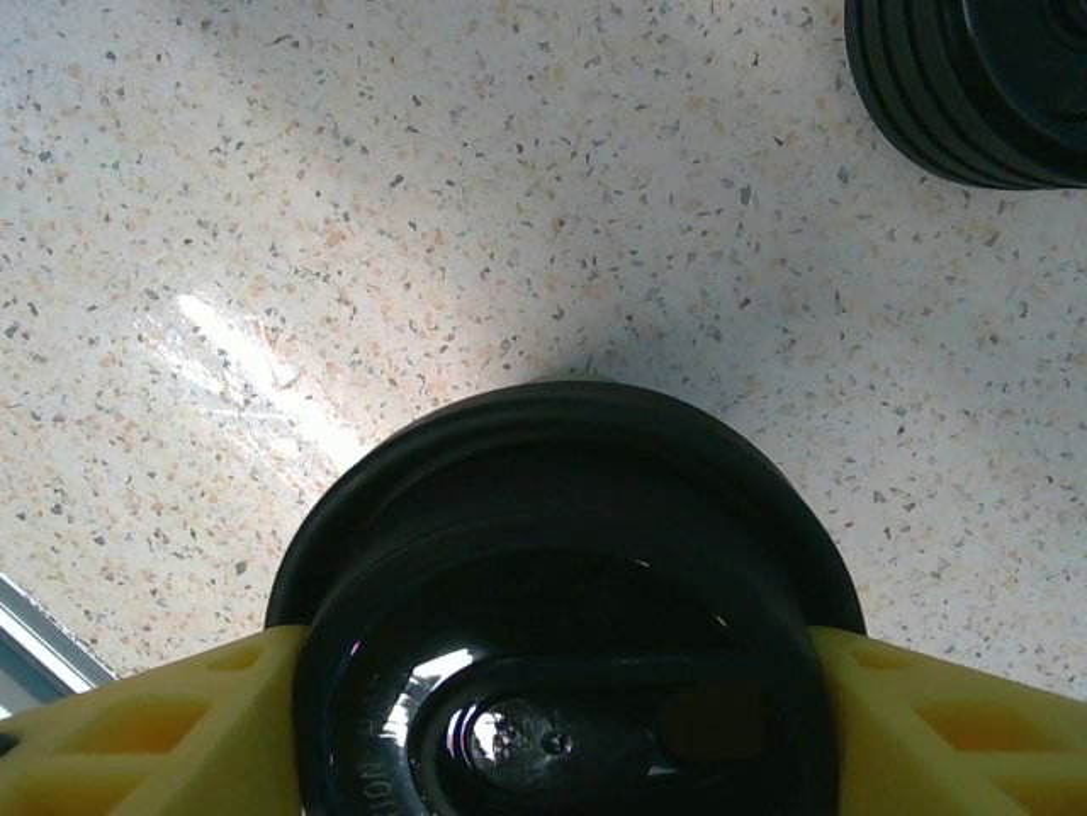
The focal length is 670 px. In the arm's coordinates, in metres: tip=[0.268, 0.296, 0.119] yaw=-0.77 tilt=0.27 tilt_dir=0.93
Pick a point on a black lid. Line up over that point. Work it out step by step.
Black lid: pixel (561, 510)
Where the gripper would land: (555, 661)
Error right in the picture: about 0.002 m
Error up in the picture: about 0.028 m
Picture right, in the arm's axes = (cos(yaw), sin(yaw)) = (cos(-0.77), sin(-0.77)) = (0.718, -0.696)
Picture up, in the arm's axes = (-sin(yaw), cos(yaw)) = (0.696, 0.718)
Move = error right * picture right + error up * picture up = 0.002 * (0.718, -0.696) + 0.028 * (0.696, 0.718) = (0.021, 0.019) m
New position = tip + move = (0.268, 0.296) + (0.021, 0.019) = (0.289, 0.315) m
Length of the move = sqrt(0.021^2 + 0.019^2) = 0.028 m
Lined up already (within 0.02 m)? 0.028 >= 0.02, so no
